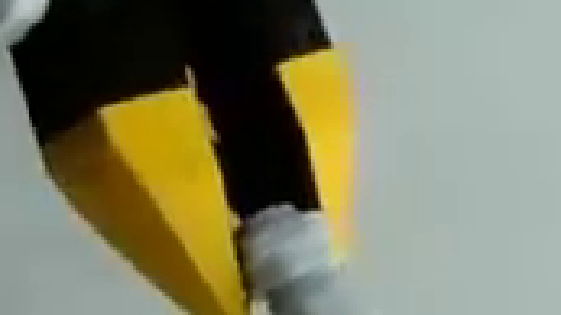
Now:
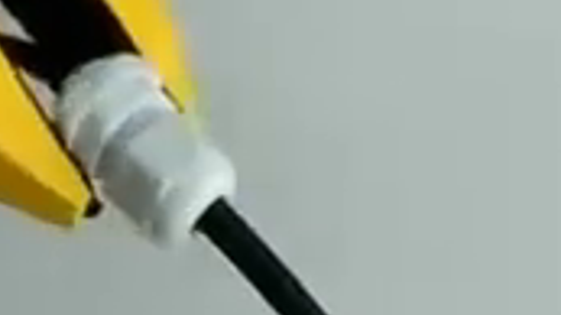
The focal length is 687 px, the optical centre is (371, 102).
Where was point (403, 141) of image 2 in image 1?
[438, 226]
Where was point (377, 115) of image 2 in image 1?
[424, 193]
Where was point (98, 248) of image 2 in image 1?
hidden
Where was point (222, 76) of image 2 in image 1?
hidden
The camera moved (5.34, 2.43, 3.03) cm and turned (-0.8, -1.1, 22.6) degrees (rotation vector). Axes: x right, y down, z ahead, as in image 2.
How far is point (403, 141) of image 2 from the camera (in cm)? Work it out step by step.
Same point in image 1: (438, 226)
Lens distortion: small
Without the rotation = (438, 226) rotated by (0.8, 1.1, -22.6) degrees = (492, 179)
Disparity in x = 492 − 403 = 89 px
Pixels from centre = 492 − 371 = 121 px
Depth = (focal length × move right − pixels from centre × move ahead) / disparity = (687 × 5.34 − 121 × 3.03) / 89 = (3668.58 − 366.63) / 89 = 3301.95 / 89 = 37.1 cm
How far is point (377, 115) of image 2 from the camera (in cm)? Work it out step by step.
Same point in image 1: (424, 193)
Lens distortion: small
Without the rotation = (424, 193) rotated by (0.8, 1.1, -22.6) degrees = (466, 154)
Disparity in x = 466 − 377 = 89 px
Pixels from centre = 466 − 371 = 95 px
Depth = (focal length × move right − pixels from centre × move ahead) / disparity = (687 × 5.34 − 95 × 3.03) / 89 = (3668.58 − 287.85) / 89 = 3380.73 / 89 = 38.0 cm
